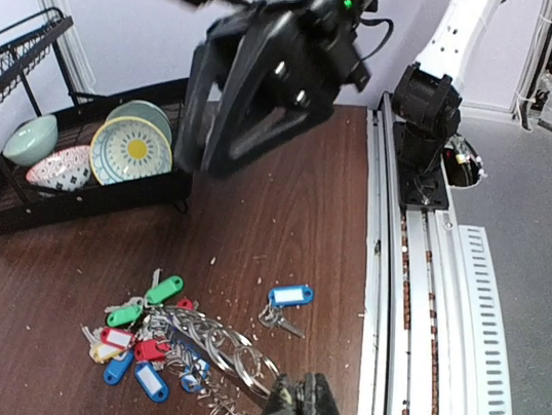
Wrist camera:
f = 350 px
Q1. Between the point at (524, 334) and the point at (472, 62), what's closest to the camera?
A1. the point at (524, 334)

Q2. I need to know which of the point at (39, 3) and the point at (302, 187) is farther from the camera.
A2. the point at (39, 3)

Q3. What is the depth value of the point at (319, 167) (centimetres)?
A3. approx. 50.6 cm

Q4. What depth would a depth sensor at the camera report for the point at (1, 174) (centimetres)?
A4. approx. 51.1 cm

Q5. Could you estimate how far the point at (116, 58) is from the camera (centimetres)?
A5. approx. 70.3 cm

